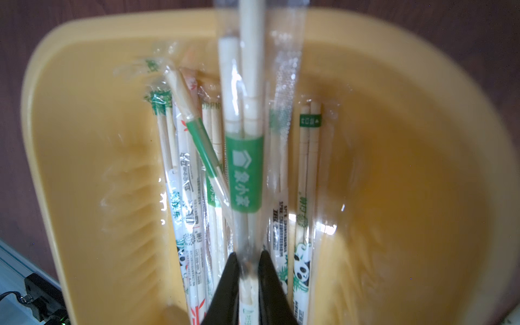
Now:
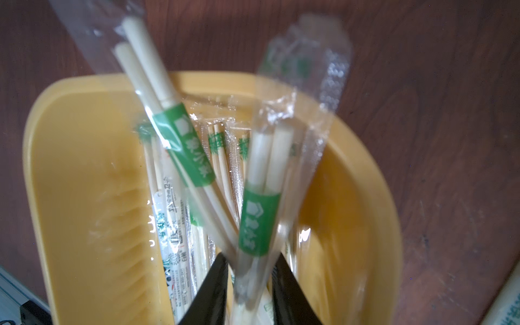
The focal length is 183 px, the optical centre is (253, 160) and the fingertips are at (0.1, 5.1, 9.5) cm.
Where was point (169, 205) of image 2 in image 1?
[185, 183]
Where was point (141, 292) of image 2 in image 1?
[151, 270]
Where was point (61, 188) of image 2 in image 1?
[65, 162]
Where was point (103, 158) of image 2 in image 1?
[109, 129]
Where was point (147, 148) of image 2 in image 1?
[161, 120]
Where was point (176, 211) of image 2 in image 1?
[193, 190]
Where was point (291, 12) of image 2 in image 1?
out of view
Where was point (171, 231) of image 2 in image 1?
[187, 211]
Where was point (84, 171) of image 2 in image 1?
[89, 144]
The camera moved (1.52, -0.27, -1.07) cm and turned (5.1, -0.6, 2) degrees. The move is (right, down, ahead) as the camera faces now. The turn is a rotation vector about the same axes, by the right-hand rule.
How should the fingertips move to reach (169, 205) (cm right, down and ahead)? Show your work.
Match in image 1: (185, 183)
Lens distortion: small
Corrected for the turn = (185, 183) rotated by (-5.1, 0.6, -2) degrees = (187, 202)
Parallax in x = 187 - 169 = 18 px
Pixels from centre = 187 - 253 = -66 px
Depth = (focal length * move right - pixels from centre * move ahead) / parallax = (183 * 1.52 - (-66) * (-1.07)) / 18 = (278.16 - 70.62) / 18 = 207.54 / 18 = 11.5 cm
Right of the camera ~ -5.3 cm
Down from the camera ~ 2.6 cm
From the fingertips = (right, down, depth) - fingertips = (-5.3, 2.6, 11.5) - (0.1, 5.1, 9.5) = (-5.4, -2.5, 2.0) cm
Would the fingertips close on that exact spot? no
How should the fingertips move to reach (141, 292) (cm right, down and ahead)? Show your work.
Match in image 1: (151, 270)
Lens distortion: small
Corrected for the turn = (151, 270) rotated by (-5.1, 0.6, -2) degrees = (152, 297)
Parallax in x = 152 - 141 = 11 px
Pixels from centre = 152 - 253 = -101 px
Depth = (focal length * move right - pixels from centre * move ahead) / parallax = (183 * 1.52 - (-101) * (-1.07)) / 11 = (278.16 - 108.07) / 11 = 170.09 / 11 = 15.5 cm
Right of the camera ~ -9.5 cm
Down from the camera ~ 10.5 cm
From the fingertips = (right, down, depth) - fingertips = (-9.5, 10.5, 15.5) - (0.1, 5.1, 9.5) = (-9.6, 5.4, 6.0) cm
Would the fingertips close on that exact spot? no
